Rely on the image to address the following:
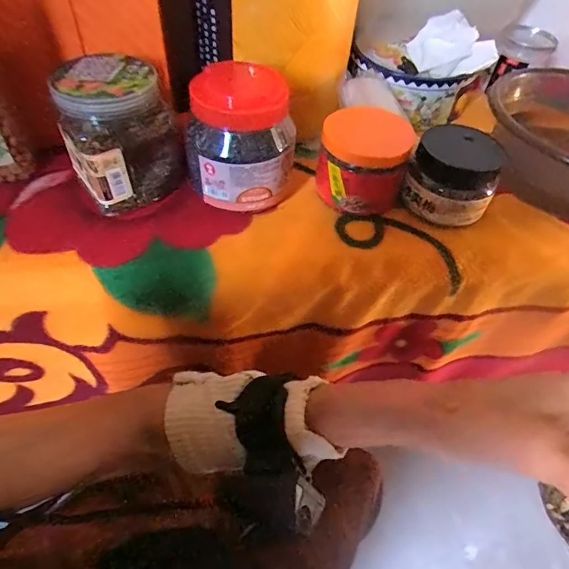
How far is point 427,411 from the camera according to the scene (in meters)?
0.234

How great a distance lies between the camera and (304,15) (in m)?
0.498

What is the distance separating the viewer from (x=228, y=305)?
1.512 feet

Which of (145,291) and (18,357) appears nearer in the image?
(145,291)

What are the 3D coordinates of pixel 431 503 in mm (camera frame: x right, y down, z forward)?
(375, 560, 1089)

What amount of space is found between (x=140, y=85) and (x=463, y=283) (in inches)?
15.57

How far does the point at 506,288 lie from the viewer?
50.8cm

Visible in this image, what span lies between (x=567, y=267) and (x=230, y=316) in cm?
40.2

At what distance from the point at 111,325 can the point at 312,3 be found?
0.426 meters

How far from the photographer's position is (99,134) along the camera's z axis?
404mm

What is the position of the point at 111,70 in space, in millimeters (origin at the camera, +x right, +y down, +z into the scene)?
(-166, -205, 407)

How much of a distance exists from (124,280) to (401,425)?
0.998 feet

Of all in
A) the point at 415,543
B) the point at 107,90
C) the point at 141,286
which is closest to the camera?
the point at 107,90

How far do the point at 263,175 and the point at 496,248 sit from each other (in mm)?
278

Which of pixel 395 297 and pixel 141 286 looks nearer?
pixel 141 286

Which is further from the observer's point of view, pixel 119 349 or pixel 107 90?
pixel 119 349

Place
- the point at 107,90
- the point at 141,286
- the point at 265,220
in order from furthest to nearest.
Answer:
the point at 265,220
the point at 141,286
the point at 107,90

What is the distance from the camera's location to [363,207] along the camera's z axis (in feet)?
1.593

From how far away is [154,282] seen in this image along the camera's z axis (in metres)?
0.434

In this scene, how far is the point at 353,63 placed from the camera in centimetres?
59.4

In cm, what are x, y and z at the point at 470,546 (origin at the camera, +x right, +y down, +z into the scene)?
(44.6, 62.7, 101.9)

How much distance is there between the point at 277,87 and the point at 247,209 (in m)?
0.126

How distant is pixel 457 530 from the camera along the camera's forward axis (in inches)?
41.25
